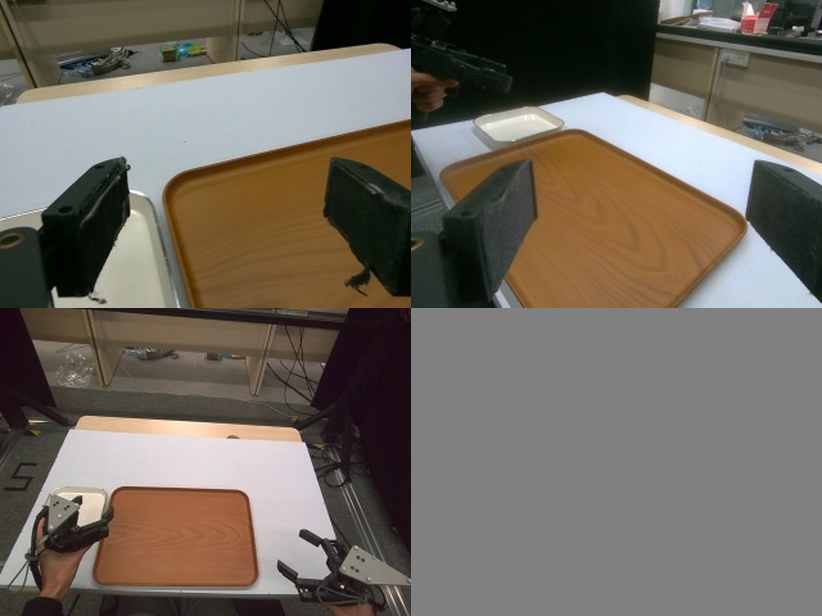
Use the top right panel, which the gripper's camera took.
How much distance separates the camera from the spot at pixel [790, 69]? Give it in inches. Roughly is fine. 58in
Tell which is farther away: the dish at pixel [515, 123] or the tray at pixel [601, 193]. the dish
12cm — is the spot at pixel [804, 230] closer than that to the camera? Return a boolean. true
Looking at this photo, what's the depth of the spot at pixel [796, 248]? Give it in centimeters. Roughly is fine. 8cm
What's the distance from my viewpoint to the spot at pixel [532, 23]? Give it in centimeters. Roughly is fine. 108cm
